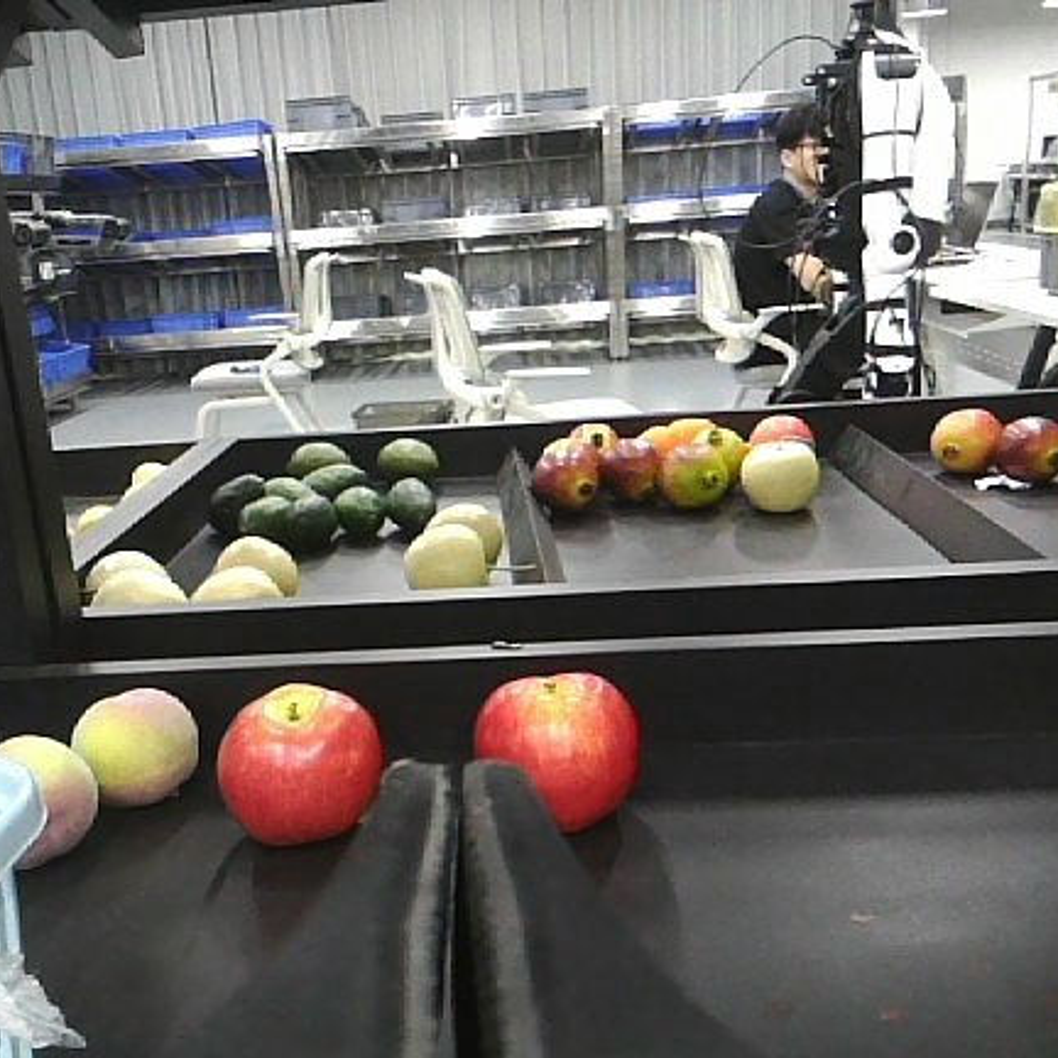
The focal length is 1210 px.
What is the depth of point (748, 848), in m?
0.69
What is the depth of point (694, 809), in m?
0.74
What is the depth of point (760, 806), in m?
0.73
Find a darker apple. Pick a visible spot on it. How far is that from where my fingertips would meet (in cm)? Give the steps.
Where the fingertips would meet: pixel (451, 855), depth ≈ 12.0 cm
Darker apple: pixel (1032, 446), depth ≈ 134.5 cm
Forward = object depth - fingertip depth = 134.5 - 12.0 = 122.5 cm
Right of the fingertips ≈ 64.3 cm
Down from the fingertips ≈ -14.9 cm
Total distance = sqrt(forward^2 + right^2 + down^2) = sqrt(122.5^2 + 64.3^2 + (-14.9)^2) = 139.2 cm
